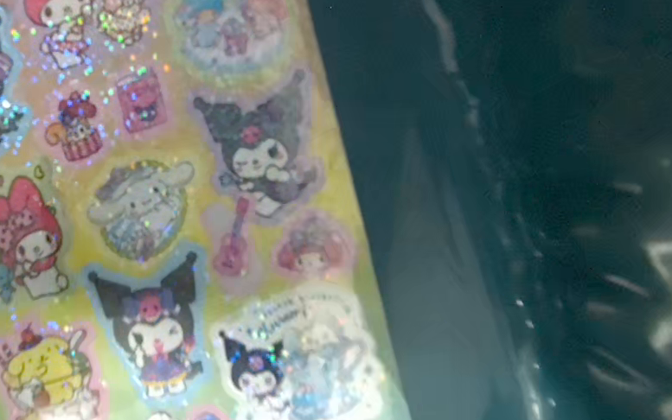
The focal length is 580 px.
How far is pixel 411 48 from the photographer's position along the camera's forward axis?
0.125 metres

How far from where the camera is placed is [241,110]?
0.390 feet

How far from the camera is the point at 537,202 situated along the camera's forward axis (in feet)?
0.418

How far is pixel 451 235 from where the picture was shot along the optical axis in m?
0.133

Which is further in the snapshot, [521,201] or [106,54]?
[521,201]

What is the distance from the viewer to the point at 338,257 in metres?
0.130

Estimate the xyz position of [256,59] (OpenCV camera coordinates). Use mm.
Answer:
(-16, -29, 118)

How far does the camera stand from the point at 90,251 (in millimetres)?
114

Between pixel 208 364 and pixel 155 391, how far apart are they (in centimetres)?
1.3

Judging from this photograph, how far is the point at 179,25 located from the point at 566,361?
9.8 centimetres

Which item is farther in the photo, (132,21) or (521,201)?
(521,201)

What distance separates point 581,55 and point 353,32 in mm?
40

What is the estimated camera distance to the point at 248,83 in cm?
11.8

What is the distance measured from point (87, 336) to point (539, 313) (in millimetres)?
91

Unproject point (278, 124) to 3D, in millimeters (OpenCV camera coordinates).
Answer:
(-12, -17, 121)

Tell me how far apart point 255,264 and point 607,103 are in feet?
0.215

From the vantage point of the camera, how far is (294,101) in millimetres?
122

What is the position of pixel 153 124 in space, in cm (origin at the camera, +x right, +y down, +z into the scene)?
(-3.7, -1.6, 11.4)

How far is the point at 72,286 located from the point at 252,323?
0.128 ft

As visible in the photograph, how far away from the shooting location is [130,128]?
0.371 ft
